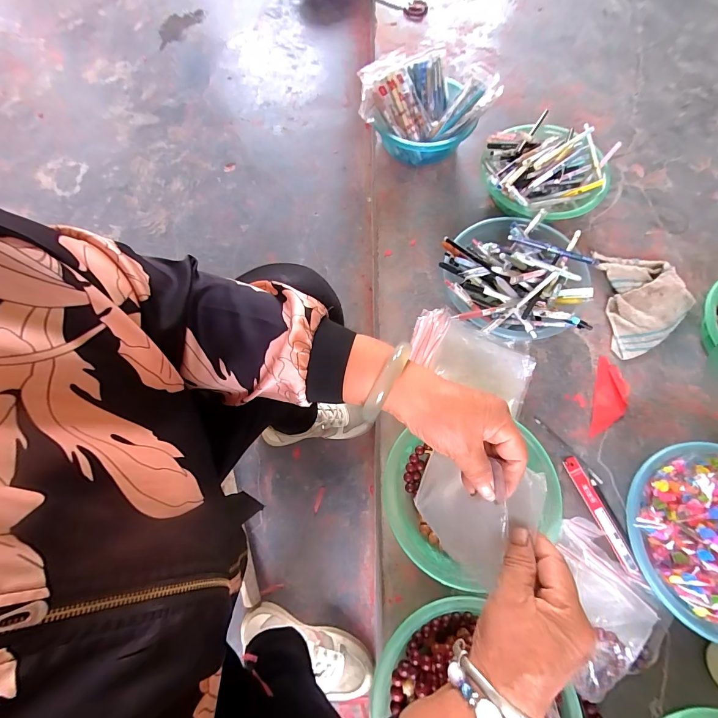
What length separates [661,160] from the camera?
0.753 m

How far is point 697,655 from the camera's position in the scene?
0.476 meters

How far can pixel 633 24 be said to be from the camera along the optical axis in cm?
88.7

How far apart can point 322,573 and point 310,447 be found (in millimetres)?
240

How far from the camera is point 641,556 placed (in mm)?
471

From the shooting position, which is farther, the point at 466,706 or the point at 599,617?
the point at 599,617

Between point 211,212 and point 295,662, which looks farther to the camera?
point 211,212

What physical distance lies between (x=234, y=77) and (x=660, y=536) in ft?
5.391

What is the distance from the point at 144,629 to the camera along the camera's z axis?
0.584 feet

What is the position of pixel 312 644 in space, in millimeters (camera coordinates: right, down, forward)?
(-78, 477, 580)

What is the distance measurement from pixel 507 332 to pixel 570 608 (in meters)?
0.417

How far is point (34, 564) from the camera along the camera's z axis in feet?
0.486

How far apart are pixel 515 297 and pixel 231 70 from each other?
133.1 cm

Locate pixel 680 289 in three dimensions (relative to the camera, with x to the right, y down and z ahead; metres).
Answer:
(0.563, -0.122, 0.609)

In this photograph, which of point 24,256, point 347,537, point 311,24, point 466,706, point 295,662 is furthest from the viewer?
point 311,24

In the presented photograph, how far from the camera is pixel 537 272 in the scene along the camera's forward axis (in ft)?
1.847

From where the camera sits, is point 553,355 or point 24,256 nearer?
point 24,256

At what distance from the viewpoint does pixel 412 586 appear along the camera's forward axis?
50.8 centimetres

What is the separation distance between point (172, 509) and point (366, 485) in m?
0.542

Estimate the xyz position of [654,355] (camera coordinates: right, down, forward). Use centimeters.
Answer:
(51.5, -0.6, 60.5)

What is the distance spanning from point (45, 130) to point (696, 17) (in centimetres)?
200.5

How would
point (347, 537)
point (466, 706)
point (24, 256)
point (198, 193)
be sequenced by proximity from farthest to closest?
point (198, 193)
point (347, 537)
point (466, 706)
point (24, 256)

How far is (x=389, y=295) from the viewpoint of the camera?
2.223ft
